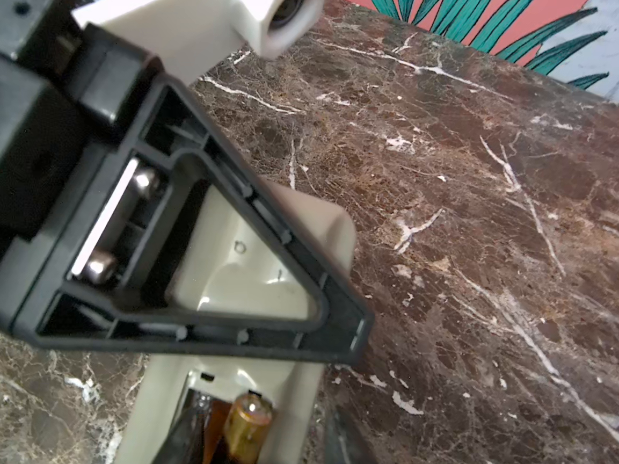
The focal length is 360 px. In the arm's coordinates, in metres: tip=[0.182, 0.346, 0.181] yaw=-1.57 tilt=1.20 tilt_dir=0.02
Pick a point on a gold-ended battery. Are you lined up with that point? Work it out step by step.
Gold-ended battery: at (247, 429)
Going straight down, the gripper lands at: (256, 426)
Gap right in the image ≈ -0.002 m
Gap up in the image ≈ -0.001 m
Image right, in the arm's axes = (cos(yaw), sin(yaw)) = (cos(-1.57), sin(-1.57)) = (0.001, -1.000)
Image up, in the arm's axes = (-sin(yaw), cos(yaw)) = (1.000, 0.001)
Move = gap right × image right + gap up × image up = -0.002 × (0.001, -1.000) + (-0.001) × (1.000, 0.001) = (-0.001, 0.002) m
New position = tip + move = (0.182, 0.346) + (-0.001, 0.002) = (0.181, 0.348) m
Distance to move = √((-0.001)² + 0.002²) = 0.002 m
Lined up (within 0.02 m)? 0.002 < 0.02, so yes
